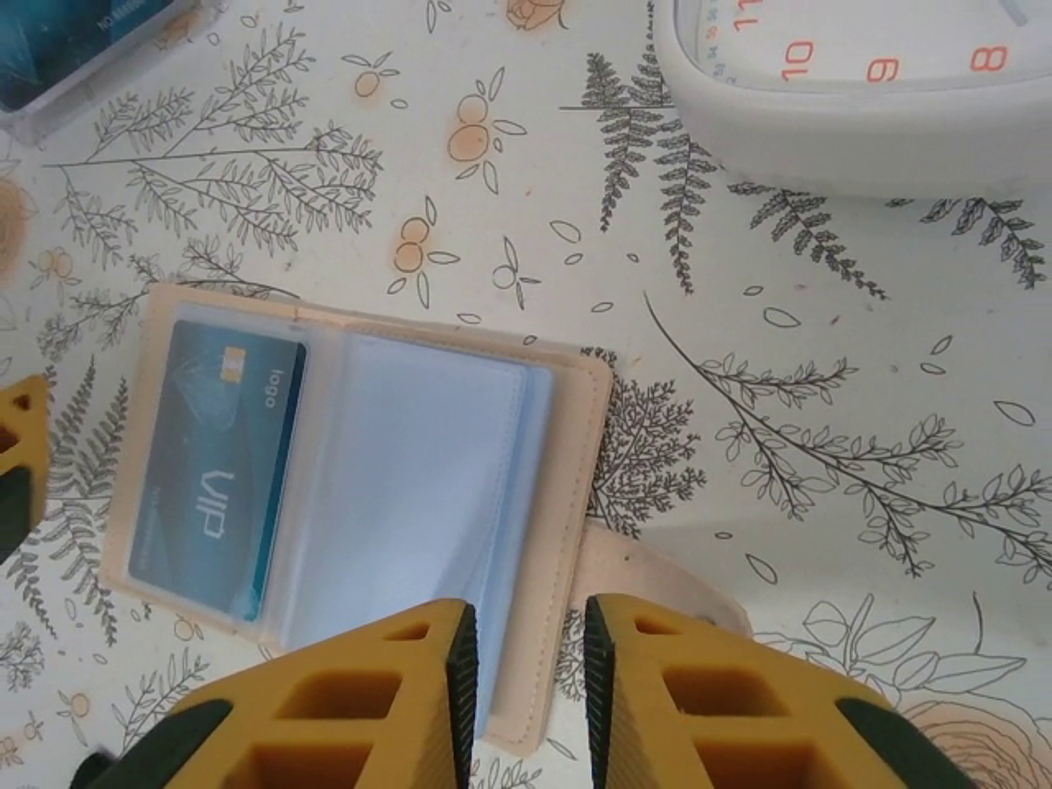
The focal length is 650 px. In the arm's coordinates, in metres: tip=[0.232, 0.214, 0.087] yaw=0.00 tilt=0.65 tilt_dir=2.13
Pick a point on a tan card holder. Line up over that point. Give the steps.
Tan card holder: at (567, 493)
Spot straight below the gripper: (642, 551)
Offset right in the image ≈ -0.018 m
Offset up in the image ≈ 0.015 m
Image right, in the arm's axes = (cos(yaw), sin(yaw)) = (cos(0.00), sin(0.00)) = (1.000, 0.000)
Image up, in the arm's axes = (-sin(yaw), cos(yaw)) = (0.000, 1.000)
Move = offset right * image right + offset up * image up = -0.018 * (1.000, 0.000) + 0.015 * (0.000, 1.000) = (-0.018, 0.015) m
Target = tip + move = (0.232, 0.214) + (-0.018, 0.015) = (0.214, 0.229) m
Length of the move = sqrt((-0.018)^2 + 0.015^2) = 0.023 m
Lined up to begin with (within 0.02 m)? 0.023 >= 0.02, so no
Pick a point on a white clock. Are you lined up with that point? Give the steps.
White clock: at (857, 83)
Spot straight below the gripper: (642, 551)
Offset right in the image ≈ 0.050 m
Offset up in the image ≈ 0.095 m
Image right, in the arm's axes = (cos(yaw), sin(yaw)) = (cos(0.00), sin(0.00)) = (1.000, 0.000)
Image up, in the arm's axes = (-sin(yaw), cos(yaw)) = (0.000, 1.000)
Move = offset right * image right + offset up * image up = 0.050 * (1.000, 0.000) + 0.095 * (0.000, 1.000) = (0.050, 0.095) m
Target = tip + move = (0.232, 0.214) + (0.050, 0.095) = (0.282, 0.309) m
Length of the move = sqrt(0.050^2 + 0.095^2) = 0.107 m
Lined up (within 0.02 m)? 0.107 >= 0.02, so no
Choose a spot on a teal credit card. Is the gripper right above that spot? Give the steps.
Teal credit card: at (214, 469)
Spot straight below the gripper: (642, 551)
Offset right in the image ≈ -0.135 m
Offset up in the image ≈ 0.020 m
Image right, in the arm's axes = (cos(yaw), sin(yaw)) = (cos(0.00), sin(0.00)) = (1.000, 0.000)
Image up, in the arm's axes = (-sin(yaw), cos(yaw)) = (0.000, 1.000)
Move = offset right * image right + offset up * image up = -0.135 * (1.000, 0.000) + 0.020 * (0.000, 1.000) = (-0.135, 0.020) m
Target = tip + move = (0.232, 0.214) + (-0.135, 0.020) = (0.097, 0.234) m
Length of the move = sqrt((-0.135)^2 + 0.020^2) = 0.136 m
Lined up (within 0.02 m)? 0.136 >= 0.02, so no
